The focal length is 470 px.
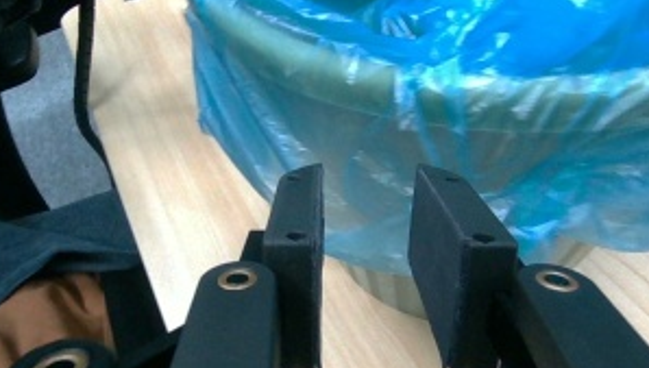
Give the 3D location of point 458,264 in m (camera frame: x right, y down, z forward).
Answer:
(0.022, 0.013, 0.076)

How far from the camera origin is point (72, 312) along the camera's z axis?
0.35 m

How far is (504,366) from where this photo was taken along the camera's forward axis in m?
0.07

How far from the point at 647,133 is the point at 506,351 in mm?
70

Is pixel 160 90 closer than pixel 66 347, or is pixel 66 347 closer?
pixel 66 347

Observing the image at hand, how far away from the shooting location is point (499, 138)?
0.11 m

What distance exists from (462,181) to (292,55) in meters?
0.05

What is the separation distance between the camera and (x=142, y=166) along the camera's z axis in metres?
0.37

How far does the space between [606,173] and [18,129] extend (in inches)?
62.61

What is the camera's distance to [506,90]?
102 mm

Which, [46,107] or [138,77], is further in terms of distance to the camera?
[46,107]

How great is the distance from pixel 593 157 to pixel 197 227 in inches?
10.58

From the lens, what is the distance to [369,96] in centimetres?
11.4

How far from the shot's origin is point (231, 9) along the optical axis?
0.13m

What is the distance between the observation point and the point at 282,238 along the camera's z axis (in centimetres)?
7.6

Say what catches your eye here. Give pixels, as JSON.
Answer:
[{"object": "bag", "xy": [471, 64]}]

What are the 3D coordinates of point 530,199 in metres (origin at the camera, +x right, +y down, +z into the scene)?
(0.058, 0.004, 0.133)

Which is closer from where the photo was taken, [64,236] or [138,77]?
[64,236]
